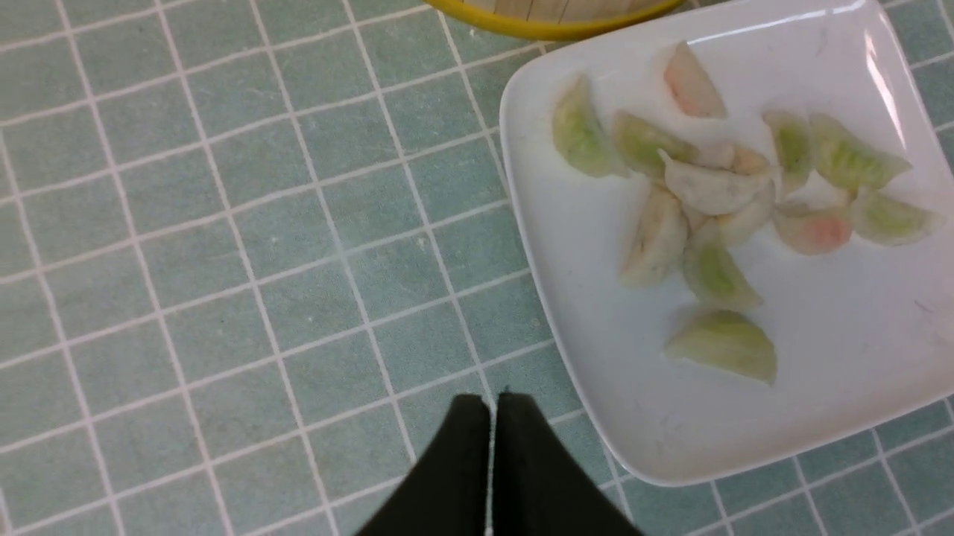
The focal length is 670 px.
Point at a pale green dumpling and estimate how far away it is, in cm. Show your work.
Position in the image: (581, 140)
Opposite edges: (564, 95), (599, 176)
Size in the image = sqrt((599 - 564)^2 + (176 - 95)^2) = 88 px
Real size ≈ 4.6 cm
Depth = focal length * real size / size in the image = 670 * 4.6 / 88 = 35.0 cm
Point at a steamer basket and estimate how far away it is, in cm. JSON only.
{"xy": [538, 24], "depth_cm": 36.5}
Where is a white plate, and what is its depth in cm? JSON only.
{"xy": [800, 56], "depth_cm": 38.5}
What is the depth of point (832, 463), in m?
0.362
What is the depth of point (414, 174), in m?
0.362
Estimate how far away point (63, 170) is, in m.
0.346
